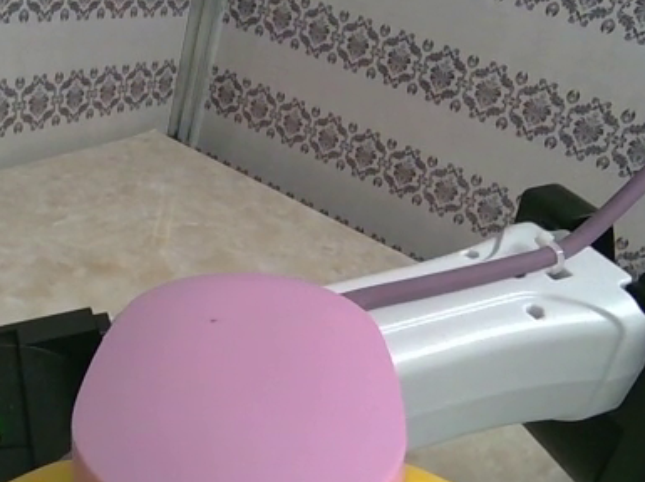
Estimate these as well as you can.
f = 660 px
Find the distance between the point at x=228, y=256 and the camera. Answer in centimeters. 72.6 cm
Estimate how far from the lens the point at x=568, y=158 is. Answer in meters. 0.808 m
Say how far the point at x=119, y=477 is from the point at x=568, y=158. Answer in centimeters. 81.1 cm
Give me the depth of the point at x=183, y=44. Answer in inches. 38.4 in
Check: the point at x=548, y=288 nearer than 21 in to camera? yes
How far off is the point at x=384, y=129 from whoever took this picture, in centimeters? 90.2 cm
